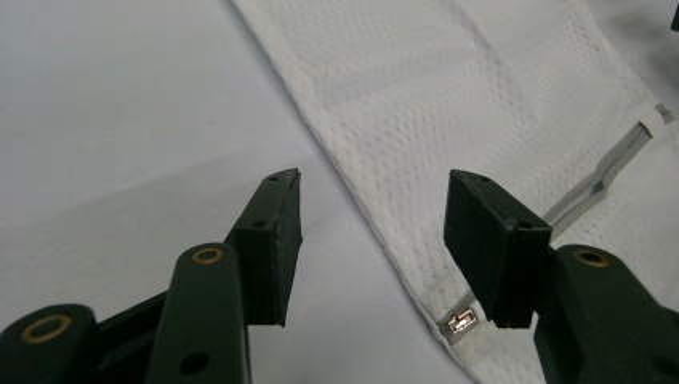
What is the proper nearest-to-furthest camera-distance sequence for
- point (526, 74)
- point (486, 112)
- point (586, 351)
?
point (586, 351), point (486, 112), point (526, 74)

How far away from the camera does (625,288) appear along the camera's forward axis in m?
0.061

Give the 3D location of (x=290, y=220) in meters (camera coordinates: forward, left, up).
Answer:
(0.094, 0.013, -0.007)

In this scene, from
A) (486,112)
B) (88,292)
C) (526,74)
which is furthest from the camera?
(526,74)

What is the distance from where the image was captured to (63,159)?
0.127m

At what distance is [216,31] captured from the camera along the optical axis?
0.168m

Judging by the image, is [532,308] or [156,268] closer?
[532,308]

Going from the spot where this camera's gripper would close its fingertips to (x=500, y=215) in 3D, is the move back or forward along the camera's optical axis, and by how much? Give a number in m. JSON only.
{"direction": "back", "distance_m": 0.033}

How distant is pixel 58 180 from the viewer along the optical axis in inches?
4.88

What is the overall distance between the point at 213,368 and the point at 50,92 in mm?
143

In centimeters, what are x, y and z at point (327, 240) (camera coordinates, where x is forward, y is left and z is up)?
(15.0, 0.5, -2.1)

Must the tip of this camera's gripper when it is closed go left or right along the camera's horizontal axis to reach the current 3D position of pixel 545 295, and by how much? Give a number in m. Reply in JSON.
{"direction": "right", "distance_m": 0.033}

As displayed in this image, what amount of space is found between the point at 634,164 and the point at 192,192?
0.967 feet

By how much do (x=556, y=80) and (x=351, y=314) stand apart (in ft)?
0.740

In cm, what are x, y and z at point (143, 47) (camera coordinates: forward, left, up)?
(15.2, 8.7, 6.4)

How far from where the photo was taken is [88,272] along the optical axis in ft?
0.384

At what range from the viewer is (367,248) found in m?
0.155

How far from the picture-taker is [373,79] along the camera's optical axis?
18.9 centimetres

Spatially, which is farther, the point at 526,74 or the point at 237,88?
the point at 526,74

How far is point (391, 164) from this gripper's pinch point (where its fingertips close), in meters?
0.067

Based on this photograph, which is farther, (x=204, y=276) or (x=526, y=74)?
(x=526, y=74)

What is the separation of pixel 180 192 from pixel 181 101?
4.2cm

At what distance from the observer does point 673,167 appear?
0.865ft

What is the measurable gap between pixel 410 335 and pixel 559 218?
123 millimetres

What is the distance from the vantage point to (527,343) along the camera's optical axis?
16.4 centimetres

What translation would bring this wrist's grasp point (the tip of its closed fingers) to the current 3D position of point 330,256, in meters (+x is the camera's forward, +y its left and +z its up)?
(0.036, 0.014, -0.025)
